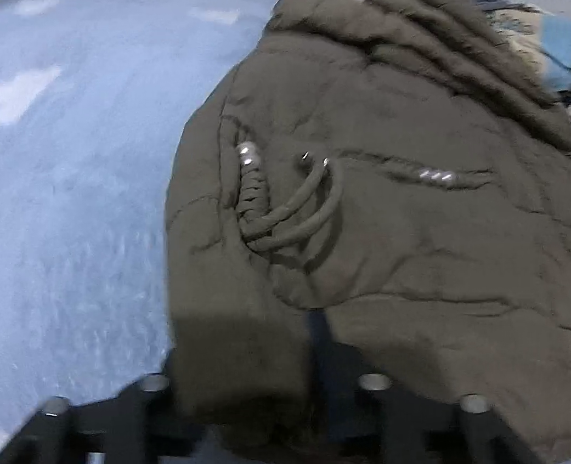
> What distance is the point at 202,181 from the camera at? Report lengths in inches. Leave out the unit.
5
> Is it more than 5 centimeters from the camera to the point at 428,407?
Yes.
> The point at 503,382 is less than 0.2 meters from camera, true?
Yes.
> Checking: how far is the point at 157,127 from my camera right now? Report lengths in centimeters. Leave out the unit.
22
